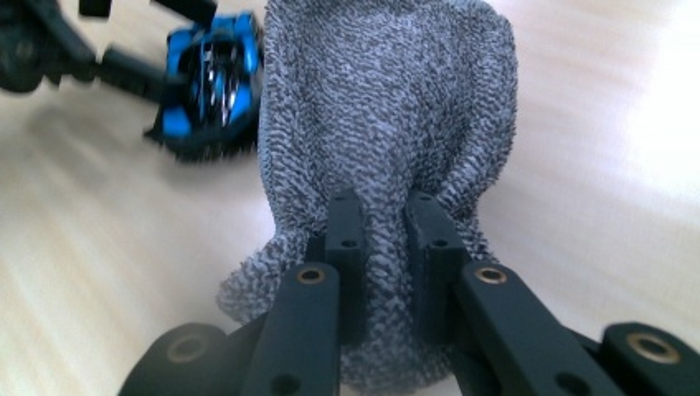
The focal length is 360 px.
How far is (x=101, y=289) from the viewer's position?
0.18 metres

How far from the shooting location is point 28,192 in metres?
0.22

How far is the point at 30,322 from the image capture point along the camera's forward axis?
0.578 ft

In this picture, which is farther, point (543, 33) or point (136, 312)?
point (543, 33)

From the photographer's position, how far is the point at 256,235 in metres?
0.19

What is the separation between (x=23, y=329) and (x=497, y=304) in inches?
8.78

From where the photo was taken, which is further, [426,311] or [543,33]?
[543,33]

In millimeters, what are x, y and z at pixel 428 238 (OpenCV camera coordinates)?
(15, 8, 68)

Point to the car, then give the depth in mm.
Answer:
(210,78), 214 mm

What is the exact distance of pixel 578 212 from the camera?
17.7 centimetres

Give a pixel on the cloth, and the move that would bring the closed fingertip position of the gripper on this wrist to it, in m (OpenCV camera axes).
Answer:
(388, 106), offset (0.001, -0.030, -0.022)

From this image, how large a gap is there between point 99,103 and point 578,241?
0.32m

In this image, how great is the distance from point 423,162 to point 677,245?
0.15 m

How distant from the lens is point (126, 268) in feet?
0.61

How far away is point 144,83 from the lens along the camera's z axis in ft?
0.65

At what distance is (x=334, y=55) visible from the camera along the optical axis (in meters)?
0.10

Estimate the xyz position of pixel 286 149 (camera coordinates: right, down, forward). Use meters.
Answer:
(-0.016, -0.012, 0.091)

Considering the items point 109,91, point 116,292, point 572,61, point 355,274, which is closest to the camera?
point 355,274

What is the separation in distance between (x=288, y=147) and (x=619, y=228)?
0.548 feet
